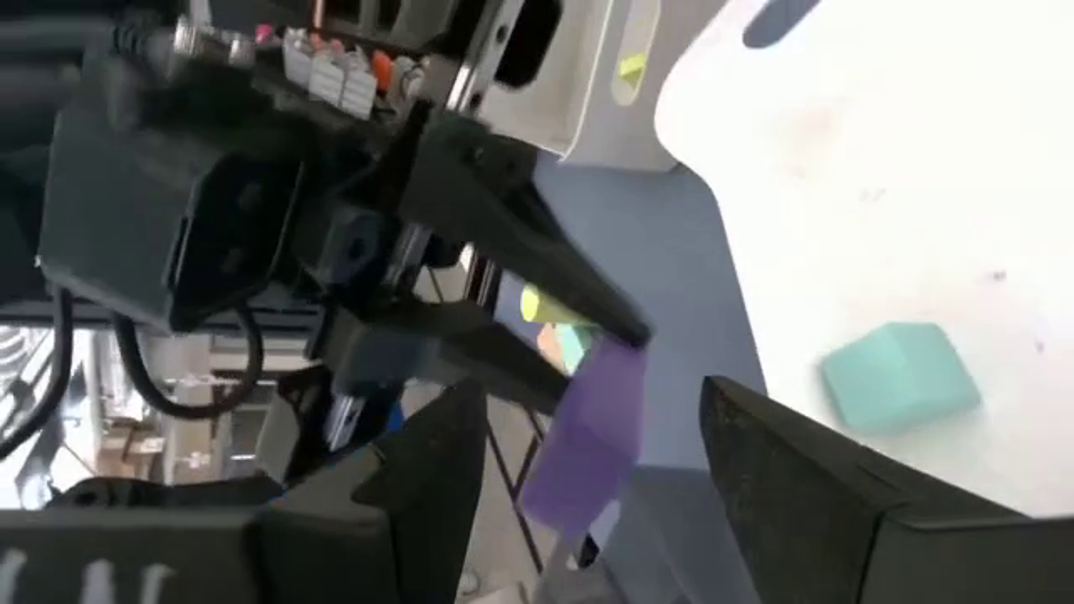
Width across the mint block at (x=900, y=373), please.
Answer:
1.7 inches
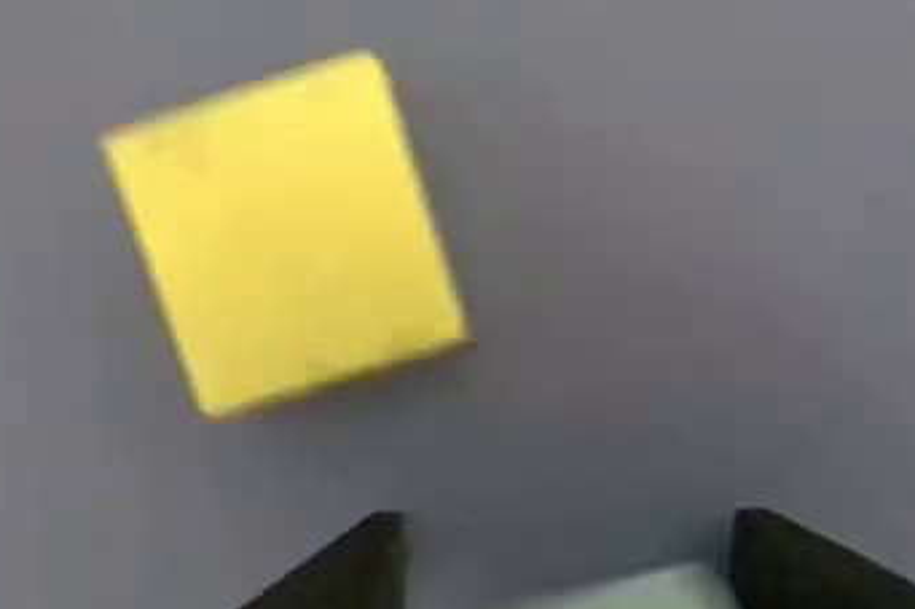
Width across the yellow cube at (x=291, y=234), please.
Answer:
1.2 inches
